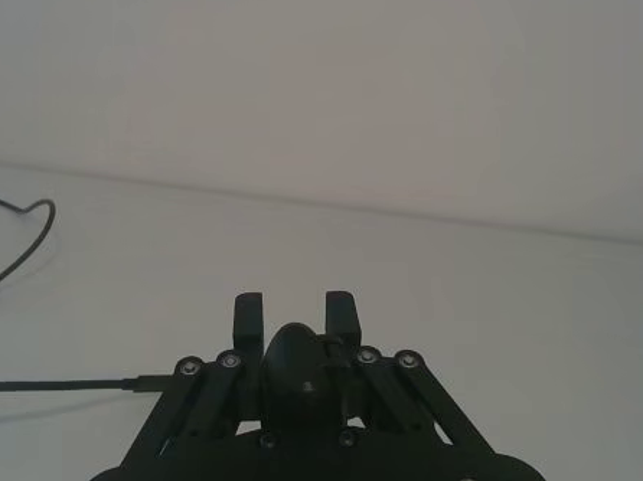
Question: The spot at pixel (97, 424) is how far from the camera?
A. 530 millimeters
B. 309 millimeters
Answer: B. 309 millimeters

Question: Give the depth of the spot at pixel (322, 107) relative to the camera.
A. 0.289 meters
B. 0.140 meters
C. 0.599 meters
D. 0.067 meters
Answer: C. 0.599 meters

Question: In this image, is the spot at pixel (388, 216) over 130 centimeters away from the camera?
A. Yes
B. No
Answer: B. No

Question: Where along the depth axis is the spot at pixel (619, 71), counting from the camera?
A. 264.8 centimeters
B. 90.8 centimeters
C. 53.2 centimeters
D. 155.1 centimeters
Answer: C. 53.2 centimeters

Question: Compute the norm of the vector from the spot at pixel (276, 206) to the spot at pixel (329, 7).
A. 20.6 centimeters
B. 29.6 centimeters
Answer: A. 20.6 centimeters

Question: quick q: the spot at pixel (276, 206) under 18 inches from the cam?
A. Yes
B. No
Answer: B. No

